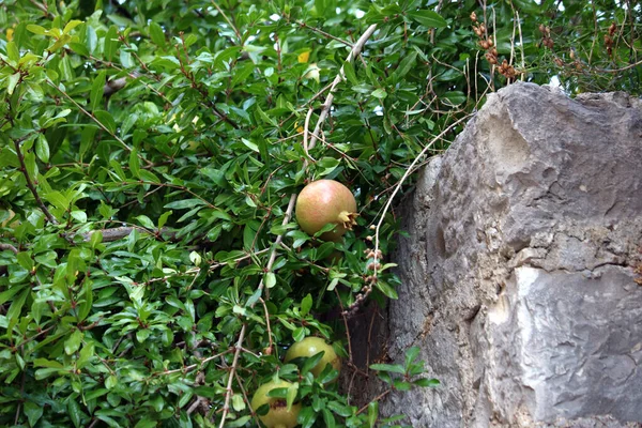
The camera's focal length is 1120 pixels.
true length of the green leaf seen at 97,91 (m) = 0.06
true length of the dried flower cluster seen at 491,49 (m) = 0.10
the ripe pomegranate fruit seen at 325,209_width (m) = 0.08
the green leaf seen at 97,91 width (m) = 0.02
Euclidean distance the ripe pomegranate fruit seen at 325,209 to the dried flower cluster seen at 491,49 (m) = 0.30
